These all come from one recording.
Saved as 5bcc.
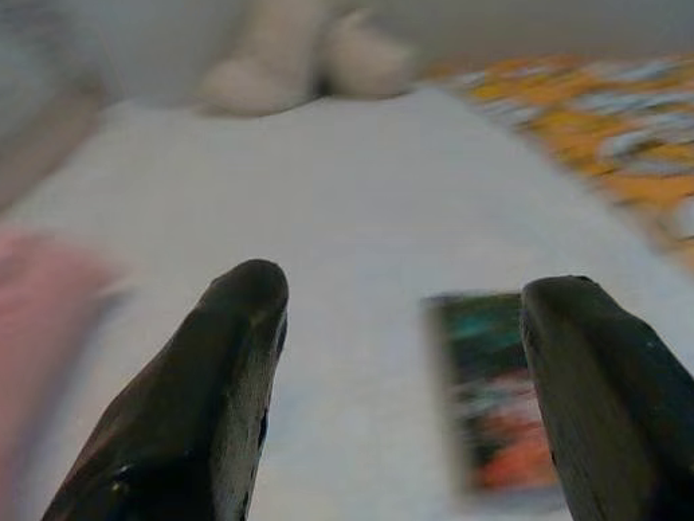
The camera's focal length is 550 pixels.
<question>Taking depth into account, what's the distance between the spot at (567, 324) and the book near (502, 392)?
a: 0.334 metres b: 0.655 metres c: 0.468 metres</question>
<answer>a</answer>
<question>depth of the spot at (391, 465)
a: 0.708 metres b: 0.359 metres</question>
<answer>b</answer>
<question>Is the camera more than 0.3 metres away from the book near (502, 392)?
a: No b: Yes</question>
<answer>b</answer>
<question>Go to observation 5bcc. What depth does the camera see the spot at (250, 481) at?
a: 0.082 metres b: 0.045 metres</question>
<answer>a</answer>
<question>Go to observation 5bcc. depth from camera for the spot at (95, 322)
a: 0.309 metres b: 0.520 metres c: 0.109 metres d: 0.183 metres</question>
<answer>b</answer>
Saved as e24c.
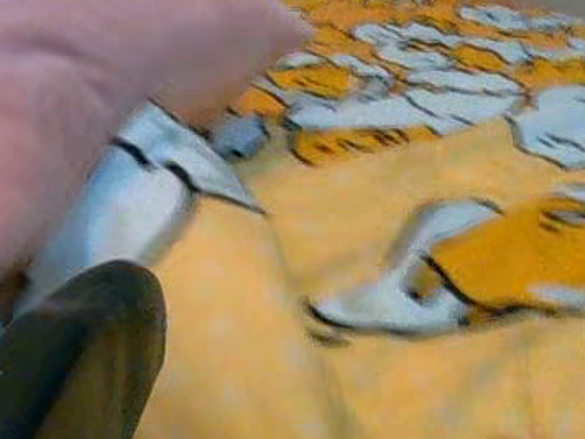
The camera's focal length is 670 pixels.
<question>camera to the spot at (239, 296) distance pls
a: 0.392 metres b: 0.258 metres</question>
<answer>b</answer>
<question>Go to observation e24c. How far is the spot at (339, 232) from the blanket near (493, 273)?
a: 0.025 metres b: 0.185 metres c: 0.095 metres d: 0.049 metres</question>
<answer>c</answer>
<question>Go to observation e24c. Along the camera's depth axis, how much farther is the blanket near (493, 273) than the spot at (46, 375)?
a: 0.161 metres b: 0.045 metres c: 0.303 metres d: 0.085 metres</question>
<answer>c</answer>
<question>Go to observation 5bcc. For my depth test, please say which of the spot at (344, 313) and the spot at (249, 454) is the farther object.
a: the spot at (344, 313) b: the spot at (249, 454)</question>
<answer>a</answer>
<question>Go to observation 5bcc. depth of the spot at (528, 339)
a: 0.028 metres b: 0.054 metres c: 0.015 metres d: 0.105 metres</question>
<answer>d</answer>
